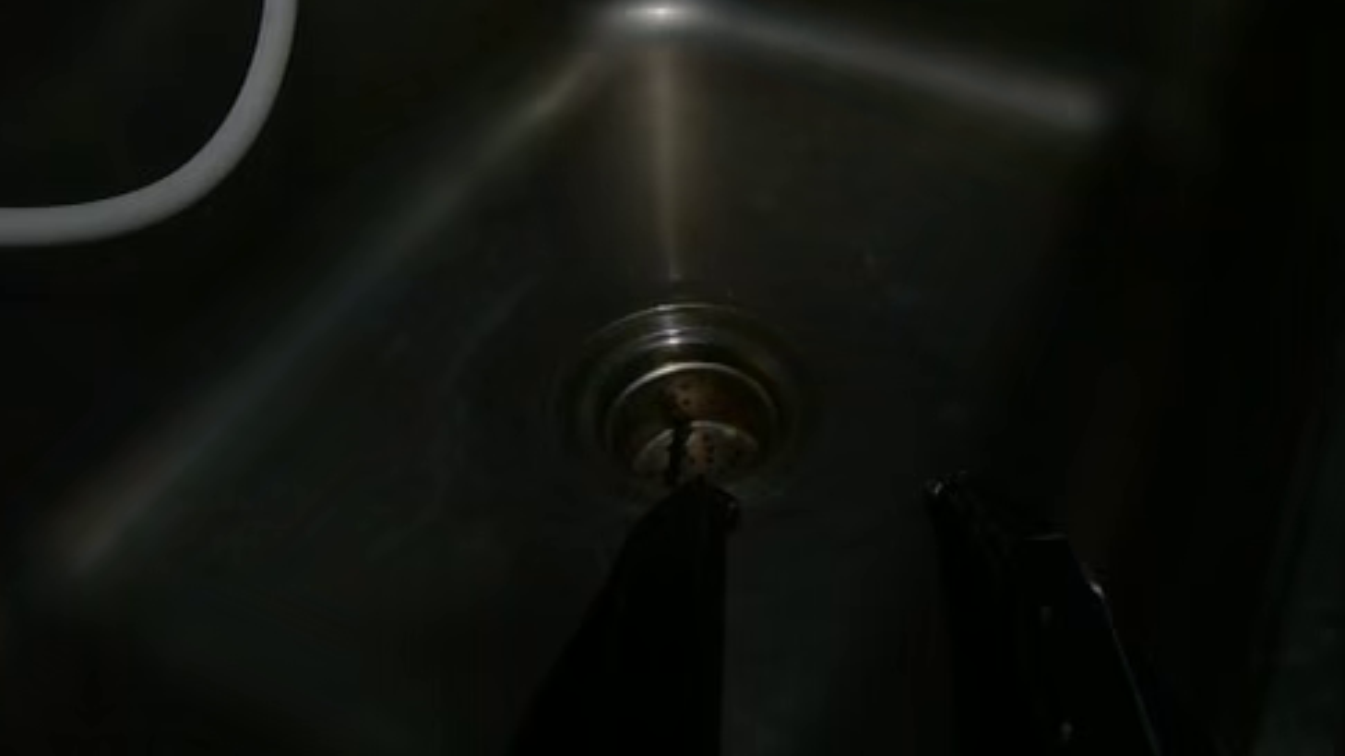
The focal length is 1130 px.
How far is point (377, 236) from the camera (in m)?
0.465
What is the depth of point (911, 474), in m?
0.412
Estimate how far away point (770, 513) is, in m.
0.406
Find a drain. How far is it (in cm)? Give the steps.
Position in the image: (687, 391)
Endpoints: (568, 403), (800, 397)
Span in the image = sqrt((800 - 568)^2 + (403 - 397)^2) = 232 px
Real span ≈ 9.0 cm
Depth = focal length * real span / span in the image = 1130 * 9.0 / 232 = 43.8 cm
